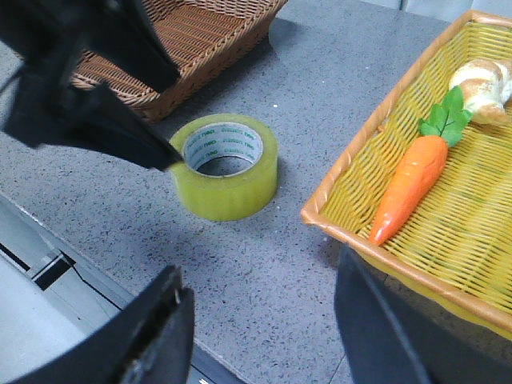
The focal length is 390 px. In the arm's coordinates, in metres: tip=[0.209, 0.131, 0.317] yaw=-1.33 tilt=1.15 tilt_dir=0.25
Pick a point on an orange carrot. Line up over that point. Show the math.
Orange carrot: pixel (422, 164)
Going straight down, the gripper lands: below the picture
Error right in the picture ≈ 0.149 m
Error up in the picture ≈ 0.216 m
Picture right, in the arm's axes = (cos(yaw), sin(yaw)) = (cos(-1.33), sin(-1.33)) = (0.238, -0.971)
Picture up, in the arm's axes = (-sin(yaw), cos(yaw)) = (0.971, 0.238)
Move = error right × picture right + error up × picture up = 0.149 × (0.238, -0.971) + 0.216 × (0.971, 0.238) = (0.245, -0.093) m
Target = tip + move = (0.209, 0.131) + (0.245, -0.093) = (0.454, 0.038) m
Length of the move = √(0.245² + (-0.093)²) = 0.262 m
Already lined up (within 0.02 m)? 0.262 ≥ 0.02, so no
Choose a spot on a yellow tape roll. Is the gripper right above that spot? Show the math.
Yellow tape roll: pixel (234, 196)
Going straight down, the gripper lands: below the picture
Error right in the picture ≈ -0.029 m
Error up in the picture ≈ 0.189 m
Picture right, in the arm's axes = (cos(yaw), sin(yaw)) = (cos(-1.33), sin(-1.33)) = (0.238, -0.971)
Picture up, in the arm's axes = (-sin(yaw), cos(yaw)) = (0.971, 0.238)
Move = error right × picture right + error up × picture up = -0.029 × (0.238, -0.971) + 0.189 × (0.971, 0.238) = (0.177, 0.073) m
Target = tip + move = (0.209, 0.131) + (0.177, 0.073) = (0.386, 0.204) m
Length of the move = √(0.177² + 0.073²) = 0.191 m
Lined up (within 0.02 m)? 0.191 ≥ 0.02, so no
